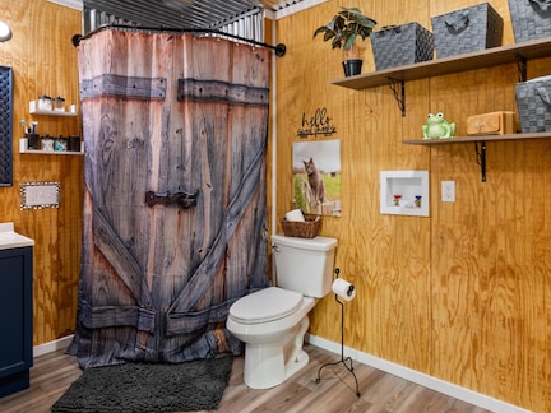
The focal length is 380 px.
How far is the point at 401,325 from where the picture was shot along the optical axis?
2.41m

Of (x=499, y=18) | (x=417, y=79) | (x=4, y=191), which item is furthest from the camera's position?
(x=4, y=191)

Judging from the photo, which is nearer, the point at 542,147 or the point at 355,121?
the point at 542,147

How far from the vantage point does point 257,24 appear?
9.58ft

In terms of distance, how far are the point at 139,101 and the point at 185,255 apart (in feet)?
3.50

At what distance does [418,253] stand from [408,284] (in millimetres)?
216

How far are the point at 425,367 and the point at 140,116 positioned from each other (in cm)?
238

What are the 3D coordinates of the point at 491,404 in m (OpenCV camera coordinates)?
(1.16, 1.06, 2.07)

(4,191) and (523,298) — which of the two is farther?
(4,191)

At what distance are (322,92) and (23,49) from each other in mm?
2053

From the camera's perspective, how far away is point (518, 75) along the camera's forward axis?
1.83m

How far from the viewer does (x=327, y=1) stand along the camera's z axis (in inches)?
103

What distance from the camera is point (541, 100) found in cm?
156

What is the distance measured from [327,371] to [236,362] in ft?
1.98

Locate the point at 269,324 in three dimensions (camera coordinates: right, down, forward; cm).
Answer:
(-3, 67, 227)

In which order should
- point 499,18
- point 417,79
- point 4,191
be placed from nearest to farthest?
1. point 499,18
2. point 417,79
3. point 4,191

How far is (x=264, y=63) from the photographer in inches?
112

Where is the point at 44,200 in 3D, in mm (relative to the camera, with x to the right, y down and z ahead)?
(-1614, -49, 2776)

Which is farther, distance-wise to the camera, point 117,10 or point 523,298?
point 117,10

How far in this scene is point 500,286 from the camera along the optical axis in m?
2.00

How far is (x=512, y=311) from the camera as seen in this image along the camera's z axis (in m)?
1.97

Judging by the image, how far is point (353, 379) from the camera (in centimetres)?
244

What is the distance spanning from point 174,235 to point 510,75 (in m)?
2.19
